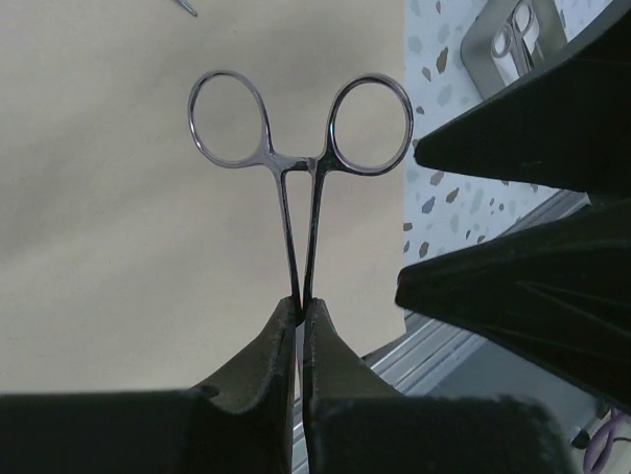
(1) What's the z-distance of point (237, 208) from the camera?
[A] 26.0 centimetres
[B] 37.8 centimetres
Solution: A
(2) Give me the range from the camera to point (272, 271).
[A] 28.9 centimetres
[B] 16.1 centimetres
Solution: A
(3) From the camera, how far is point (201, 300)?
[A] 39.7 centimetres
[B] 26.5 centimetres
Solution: B
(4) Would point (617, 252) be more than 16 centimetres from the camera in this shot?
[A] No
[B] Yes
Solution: A
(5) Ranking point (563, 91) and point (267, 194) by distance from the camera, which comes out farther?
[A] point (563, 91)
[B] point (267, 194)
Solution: B
